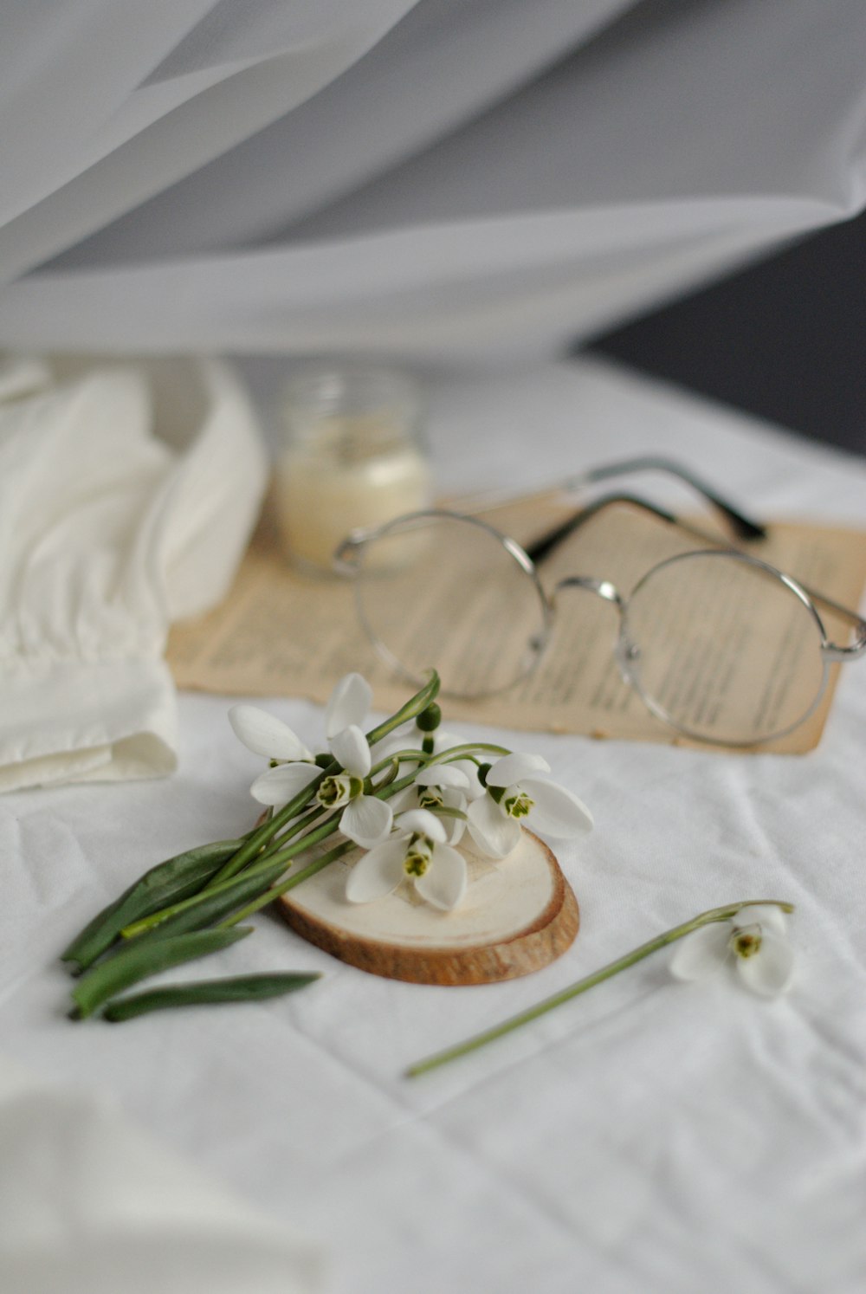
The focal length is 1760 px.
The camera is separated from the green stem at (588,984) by 16 in.
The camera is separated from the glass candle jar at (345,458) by 23 in.
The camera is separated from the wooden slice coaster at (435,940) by 16 in.
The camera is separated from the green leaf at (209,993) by 15 in.
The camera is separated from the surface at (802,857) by 17 in.
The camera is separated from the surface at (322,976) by 16 in.
